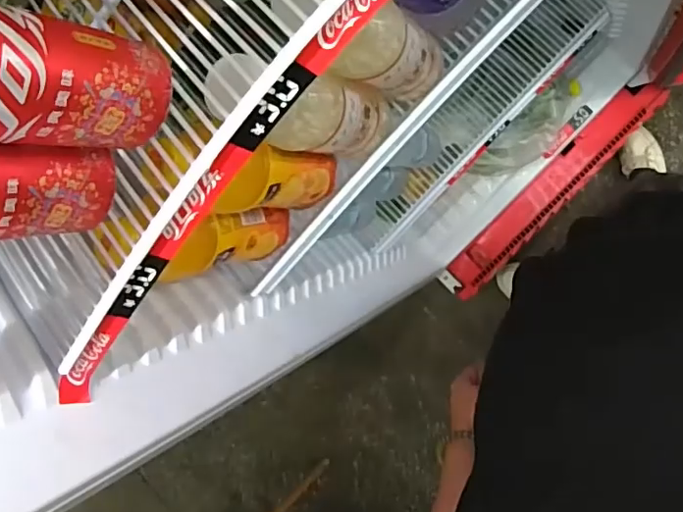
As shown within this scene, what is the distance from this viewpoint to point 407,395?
5.362 feet

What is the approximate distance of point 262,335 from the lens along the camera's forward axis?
566mm

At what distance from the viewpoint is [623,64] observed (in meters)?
0.99

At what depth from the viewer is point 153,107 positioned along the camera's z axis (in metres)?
0.28

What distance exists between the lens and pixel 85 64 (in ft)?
0.76

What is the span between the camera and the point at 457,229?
3.777ft

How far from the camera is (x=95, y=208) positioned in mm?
302

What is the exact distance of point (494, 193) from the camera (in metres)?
1.12

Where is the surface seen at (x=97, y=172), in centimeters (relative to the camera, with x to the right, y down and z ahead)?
(-12.9, -4.2, 29.6)

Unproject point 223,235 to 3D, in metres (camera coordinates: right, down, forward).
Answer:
(-0.089, -0.015, 0.451)

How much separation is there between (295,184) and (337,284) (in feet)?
1.05

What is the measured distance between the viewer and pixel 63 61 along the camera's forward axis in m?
0.22

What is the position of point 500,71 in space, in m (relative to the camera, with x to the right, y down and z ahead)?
(0.236, -0.281, 0.864)
